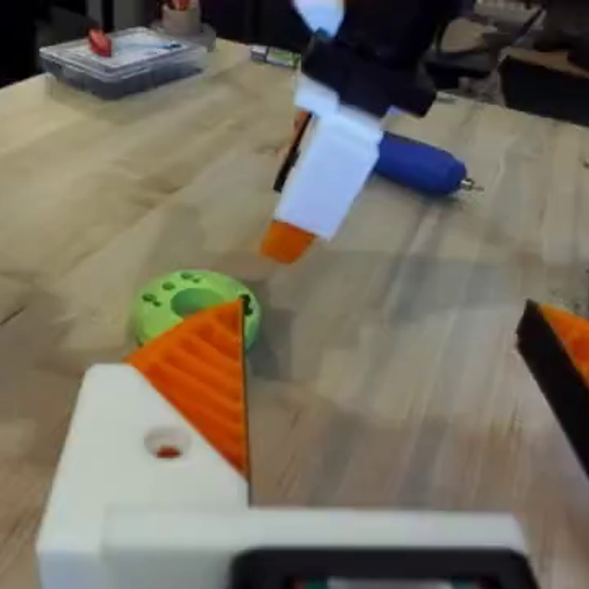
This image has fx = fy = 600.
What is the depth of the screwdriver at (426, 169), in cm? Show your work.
Actual size ≈ 4.4 cm
Edge pixels: (420, 189), (434, 148)
Apparent size = sqrt((434 - 420)^2 + (189 - 148)^2) = 43 px
Depth = focal length * actual size / apparent size = 600 * 4.4 / 43 = 61.4 cm
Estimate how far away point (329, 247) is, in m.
0.530
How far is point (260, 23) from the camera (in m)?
1.935
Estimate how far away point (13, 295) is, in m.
0.437
